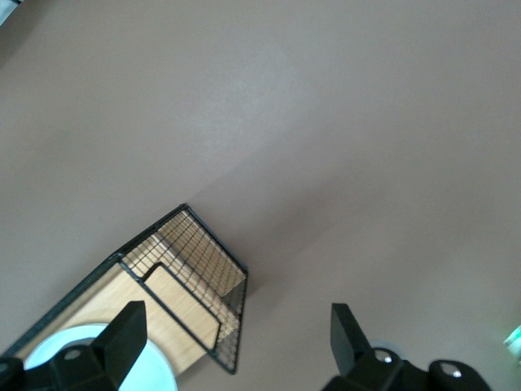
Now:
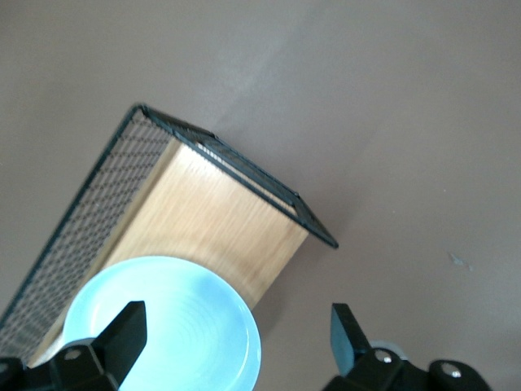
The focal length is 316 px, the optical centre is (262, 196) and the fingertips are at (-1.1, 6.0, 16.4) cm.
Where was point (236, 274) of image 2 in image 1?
[172, 347]
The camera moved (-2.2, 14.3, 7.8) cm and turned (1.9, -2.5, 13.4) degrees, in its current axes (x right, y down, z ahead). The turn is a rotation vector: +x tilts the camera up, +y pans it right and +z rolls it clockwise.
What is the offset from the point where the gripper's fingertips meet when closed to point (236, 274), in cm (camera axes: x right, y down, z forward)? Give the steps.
In image 1: (172, 347)
Lens distortion: small
Without the rotation = (172, 347) rotated by (-1.9, 2.5, -13.4) degrees = (224, 374)
Disparity in y = 374 - 274 = 100 px
Pixels from centre = 374 - 196 = 178 px
Depth = (focal length * move down - pixels from centre * move ahead) / disparity = (316 * 14.3 - 178 * 7.8) / 100 = (4518.8 - 1388.4) / 100 = 3130.4 / 100 = 31.3 cm
Right of the camera = (x - centre x) * depth / focal length = (236 - 262) * 31.3 / 316 = -2.6 cm
Down from the camera = (y - centre y) * depth / focal length = (274 - 196) * 31.3 / 316 = 7.7 cm
Offset = (right, down, depth) - fingertips = (-2.6, 7.7, 31.3) - (-1.1, 6.0, 16.4) = (-1.5, 1.7, 14.9) cm
Between the fingers? no
